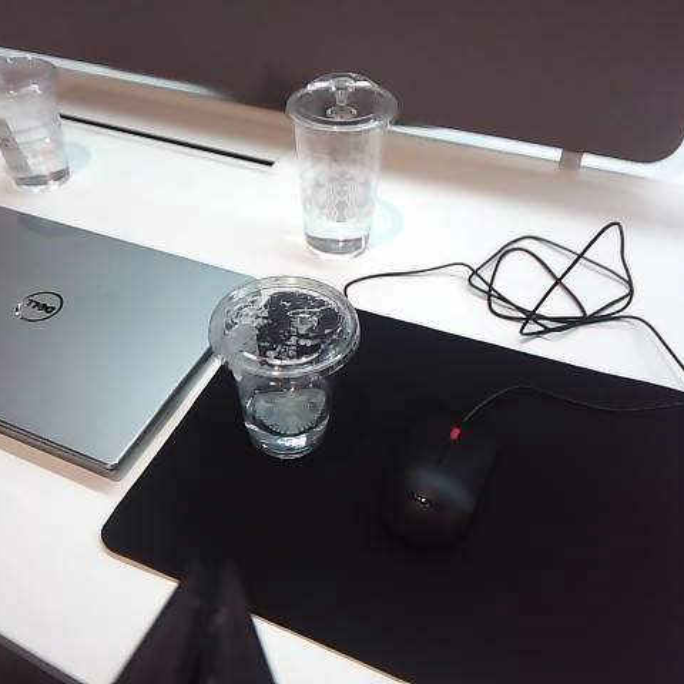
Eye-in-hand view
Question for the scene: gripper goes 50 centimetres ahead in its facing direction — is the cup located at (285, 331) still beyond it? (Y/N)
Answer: N
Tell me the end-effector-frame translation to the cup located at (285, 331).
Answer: 0.9 centimetres right, 12.6 centimetres down and 28.7 centimetres forward
